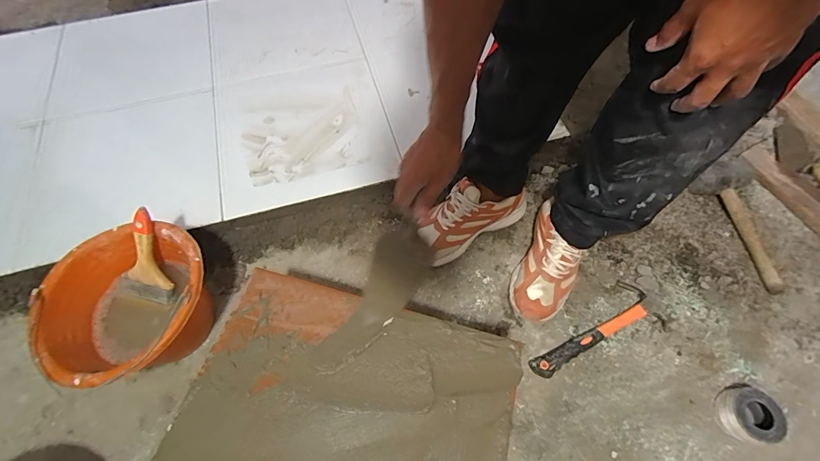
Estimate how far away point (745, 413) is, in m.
0.620
